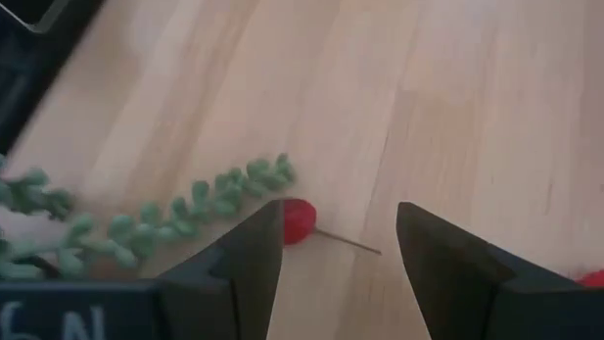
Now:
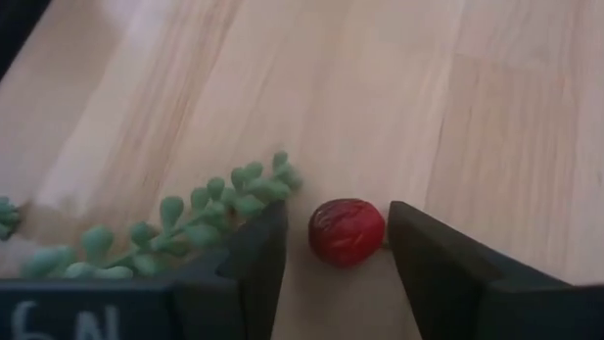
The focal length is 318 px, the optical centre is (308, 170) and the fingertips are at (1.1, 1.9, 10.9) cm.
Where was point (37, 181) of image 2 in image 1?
[82, 175]
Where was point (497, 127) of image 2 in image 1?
[425, 144]
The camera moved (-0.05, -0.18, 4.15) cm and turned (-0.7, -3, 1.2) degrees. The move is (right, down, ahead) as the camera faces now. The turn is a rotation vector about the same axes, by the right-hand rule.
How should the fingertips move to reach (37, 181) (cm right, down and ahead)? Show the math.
Match in image 1: (82, 175)
Lens distortion: small
Corrected for the turn = (82, 175) rotated by (0.7, 3, -1.2) degrees = (106, 175)
Parallax in x = 106 - 37 = 69 px
Pixels from centre = 106 - 308 = -202 px
Depth = (focal length · move right - pixels from centre · move ahead) / parallax = (318 · (-0.05) - (-202) · 4.15) / 69 = (-15.9 - (-838.3)) / 69 = 822.4 / 69 = 11.9 cm
Right of the camera ≈ -10.3 cm
Down from the camera ≈ 0.4 cm
Offset = (right, down, depth) - fingertips = (-10.3, 0.4, 11.9) - (1.1, 1.9, 10.9) = (-11.4, -1.5, 1.0) cm
Would closing now pinch that exact spot? no
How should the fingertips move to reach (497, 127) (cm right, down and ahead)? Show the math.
Match in image 1: (425, 144)
Lens distortion: small
Corrected for the turn = (425, 144) rotated by (0.7, 3, -1.2) degrees = (444, 137)
Parallax in x = 444 - 497 = -53 px
Pixels from centre = 444 - 308 = 136 px
Depth = (focal length · move right - pixels from centre · move ahead) / parallax = (318 · (-0.05) - 136 · 4.15) / (-53) = (-15.9 - 564.4) / (-53) = -580.3 / (-53) = 10.9 cm
Right of the camera = (x - centre x) · depth / focal length = (497 - 308) · 10.9 / 318 = 6.5 cm
Down from the camera = (y - centre y) · depth / focal length = (127 - 170) · 10.9 / 318 = -1.5 cm
Offset = (right, down, depth) - fingertips = (6.5, -1.5, 10.9) - (1.1, 1.9, 10.9) = (5.4, -3.4, 0.0) cm
Would closing now pinch that exact spot? no
